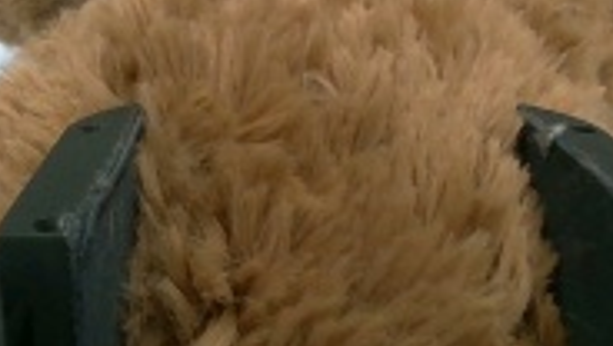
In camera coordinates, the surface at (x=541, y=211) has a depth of 9.1 cm.
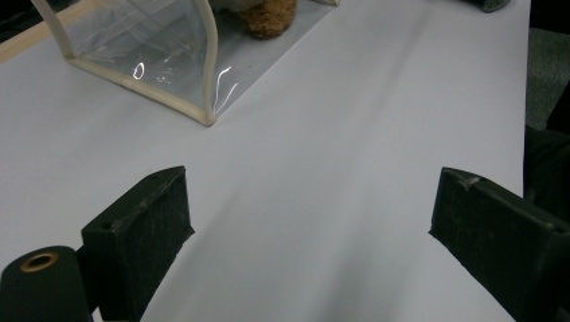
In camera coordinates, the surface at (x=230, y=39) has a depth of 33.2 cm.
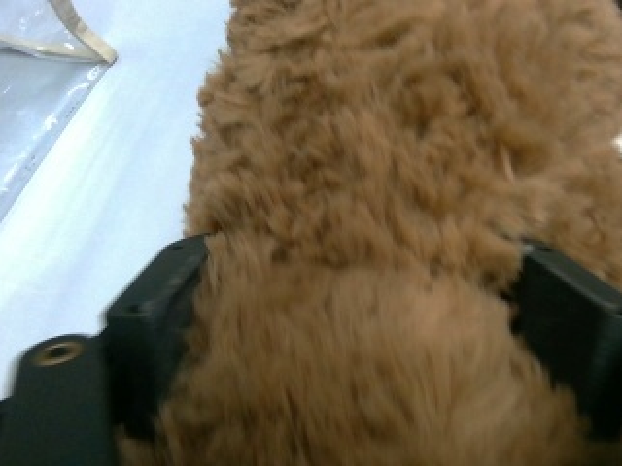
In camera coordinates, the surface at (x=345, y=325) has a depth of 7.4 cm.
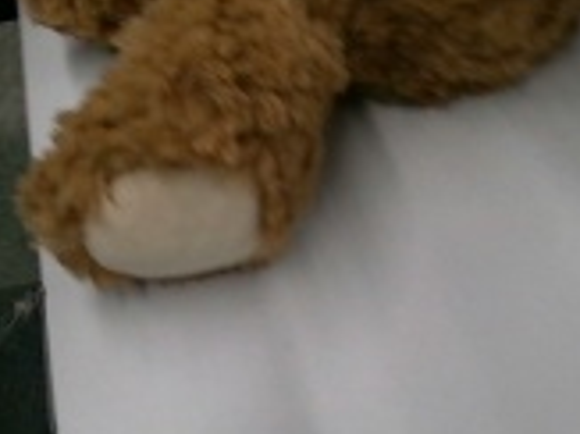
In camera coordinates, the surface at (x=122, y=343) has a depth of 21.8 cm.
